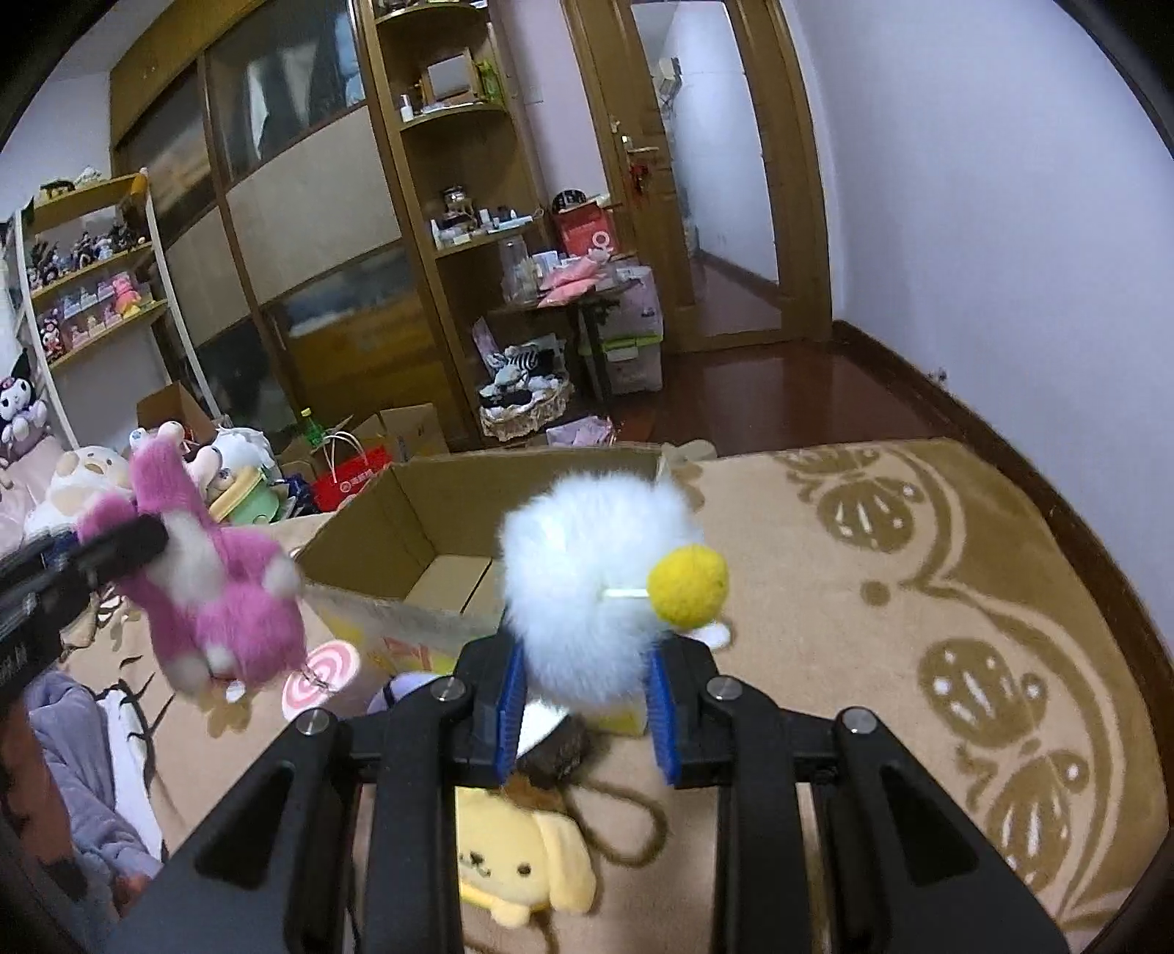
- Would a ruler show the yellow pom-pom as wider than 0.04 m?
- No.
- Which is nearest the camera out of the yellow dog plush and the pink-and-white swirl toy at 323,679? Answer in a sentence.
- It looks like the yellow dog plush is nearer.
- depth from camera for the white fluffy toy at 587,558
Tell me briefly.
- About 0.093 m.
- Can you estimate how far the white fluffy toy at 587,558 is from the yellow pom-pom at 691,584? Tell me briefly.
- Around 0.023 m, point to point.
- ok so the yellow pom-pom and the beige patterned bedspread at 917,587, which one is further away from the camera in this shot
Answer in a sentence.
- The beige patterned bedspread lies farther out.
